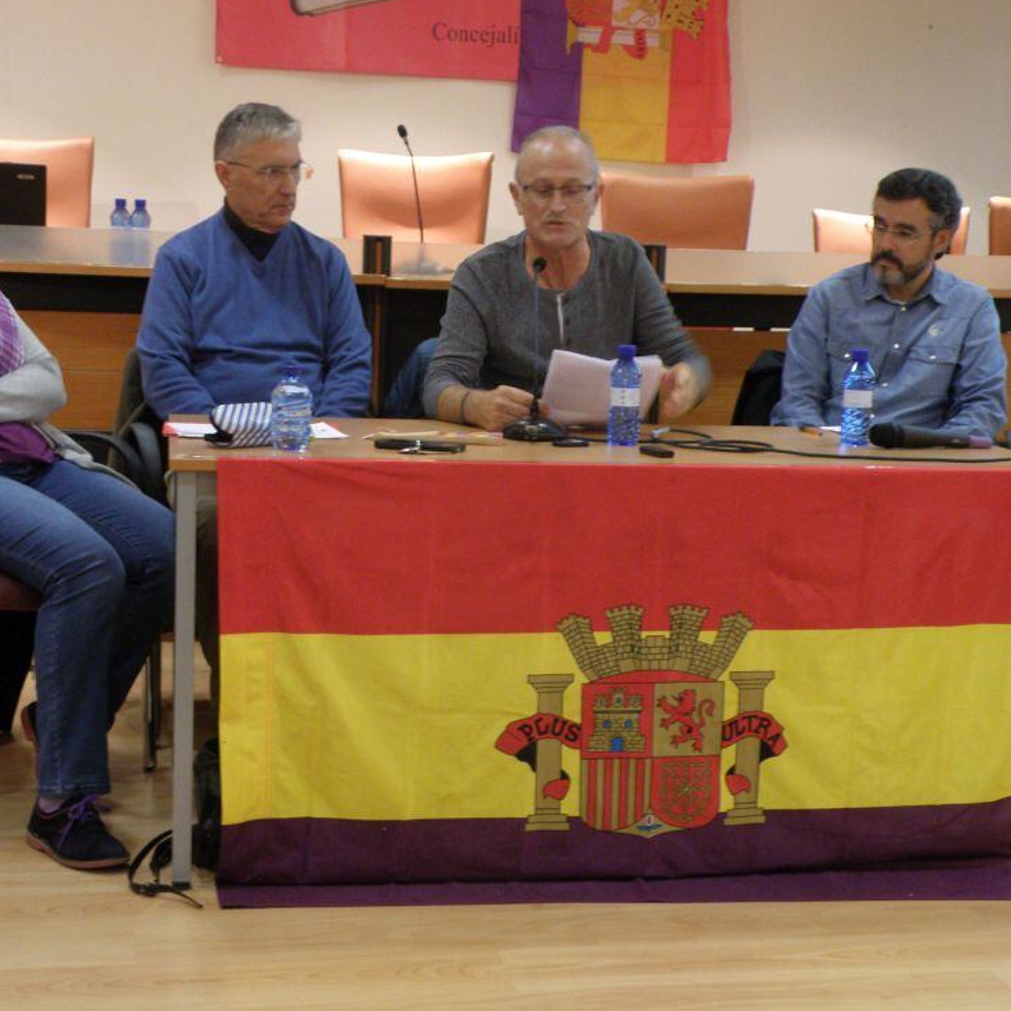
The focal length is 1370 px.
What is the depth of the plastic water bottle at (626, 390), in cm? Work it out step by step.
Edges: (630, 345), (622, 448)
True size across the line of sight ≈ 17.1 cm
Apparent size = sqrt((630 - 622)^2 + (448 - 345)^2) = 103 px
Distance = focal length * true size / apparent size = 1370 * 17.1 / 103 = 227.4 cm
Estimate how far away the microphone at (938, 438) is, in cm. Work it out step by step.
Edges: (869, 439), (991, 439)
True size across the line of sight ≈ 20.9 cm
Apparent size = 991 - 869 = 122 px
Distance = focal length * true size / apparent size = 1370 * 20.9 / 122 = 234.7 cm
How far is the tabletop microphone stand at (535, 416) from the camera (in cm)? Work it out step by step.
Edges: (544, 257), (519, 441)
True size across the line of sight ≈ 30.9 cm
Apparent size = sqrt((544 - 519)^2 + (441 - 257)^2) = 186 px
Distance = focal length * true size / apparent size = 1370 * 30.9 / 186 = 227.6 cm
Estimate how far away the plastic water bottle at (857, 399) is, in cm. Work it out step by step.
Edges: (861, 347), (855, 448)
True size across the line of sight ≈ 18.7 cm
Apparent size = sqrt((861 - 855)^2 + (448 - 347)^2) = 101 px
Distance = focal length * true size / apparent size = 1370 * 18.7 / 101 = 253.7 cm
